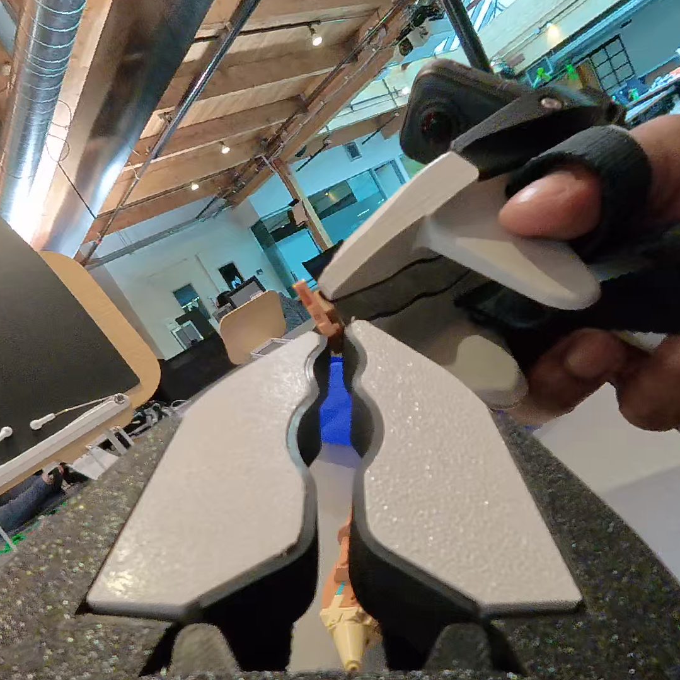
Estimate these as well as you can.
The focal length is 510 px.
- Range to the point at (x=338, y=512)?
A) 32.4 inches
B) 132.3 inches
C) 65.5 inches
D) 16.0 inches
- D
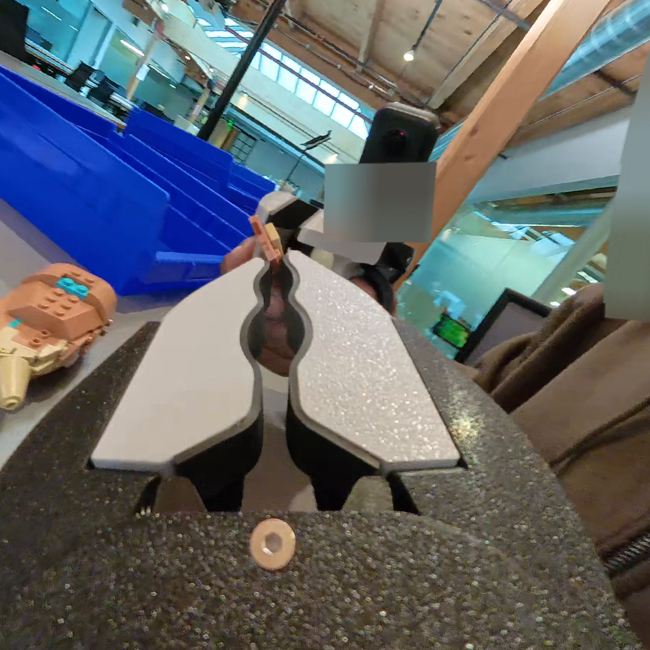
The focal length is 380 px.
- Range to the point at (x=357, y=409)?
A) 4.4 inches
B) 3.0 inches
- B
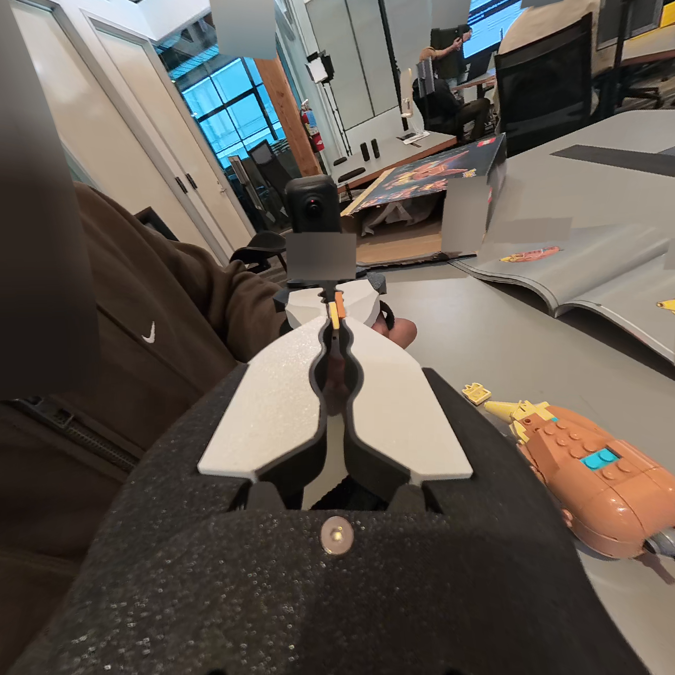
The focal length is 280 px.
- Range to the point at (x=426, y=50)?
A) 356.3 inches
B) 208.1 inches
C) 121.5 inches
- C
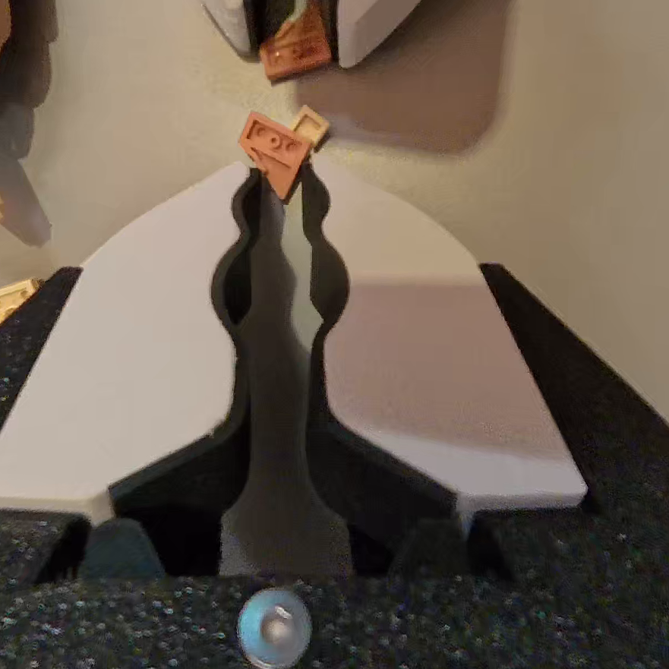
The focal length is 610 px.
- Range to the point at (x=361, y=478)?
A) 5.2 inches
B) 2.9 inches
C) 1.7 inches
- B
